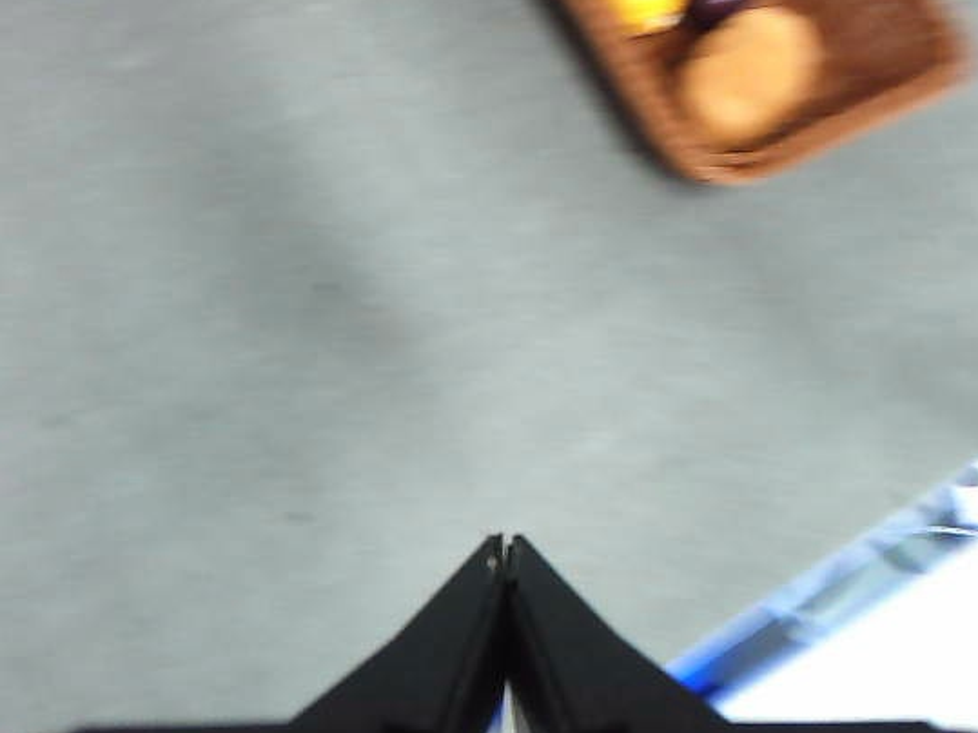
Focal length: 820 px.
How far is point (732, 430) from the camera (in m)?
0.445
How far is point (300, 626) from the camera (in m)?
0.392
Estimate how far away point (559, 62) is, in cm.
49.8
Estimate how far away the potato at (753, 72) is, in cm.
48.5
